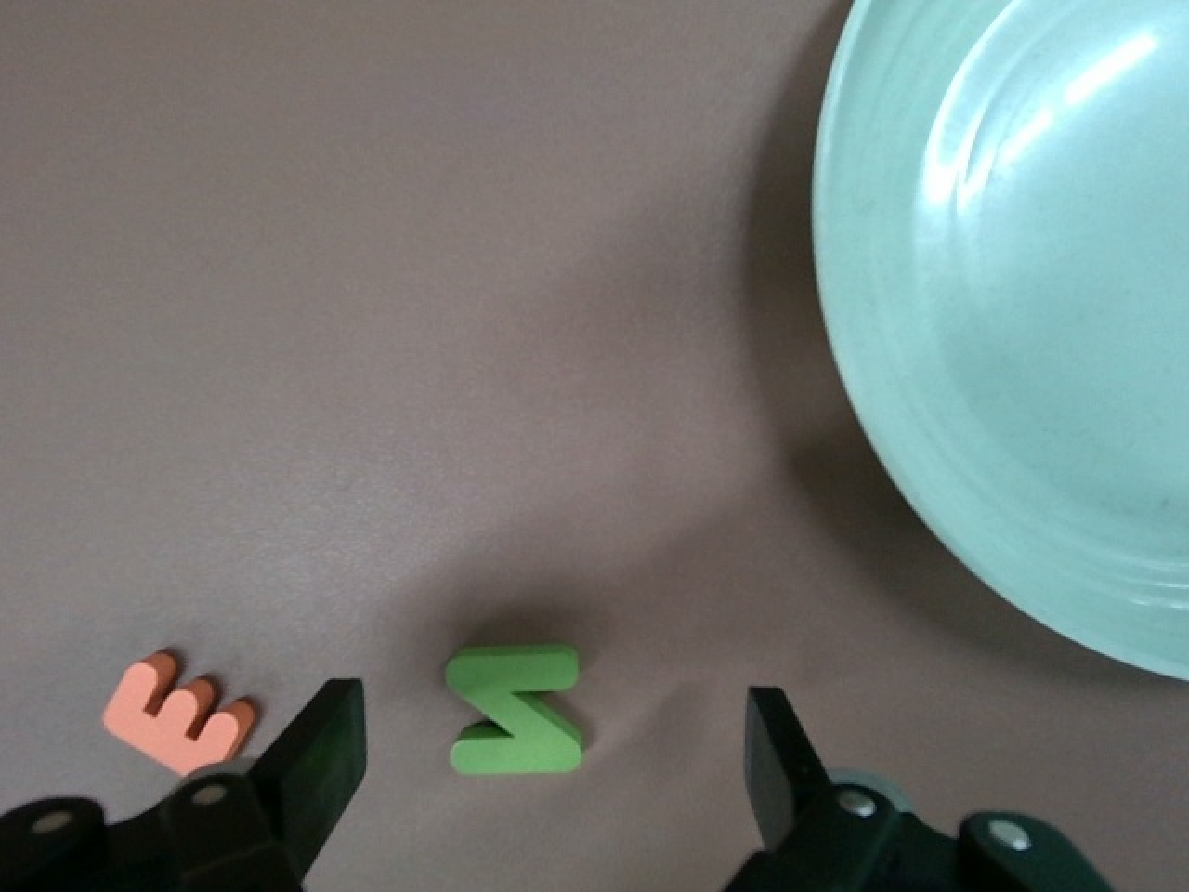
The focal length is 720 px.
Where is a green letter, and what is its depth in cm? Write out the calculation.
Location: (526, 738)
Edge pixels: (511, 648), (515, 772)
Apparent size = √((515 − 511)² + (772 − 648)²) = 124 px
Physical size ≈ 3.1 cm
Depth = focal length × physical size / apparent size = 720 × 3.1 / 124 = 18.0 cm
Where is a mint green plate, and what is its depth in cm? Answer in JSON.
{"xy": [1000, 177], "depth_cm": 16.4}
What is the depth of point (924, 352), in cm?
16.3
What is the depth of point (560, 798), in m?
0.182
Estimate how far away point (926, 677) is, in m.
0.177
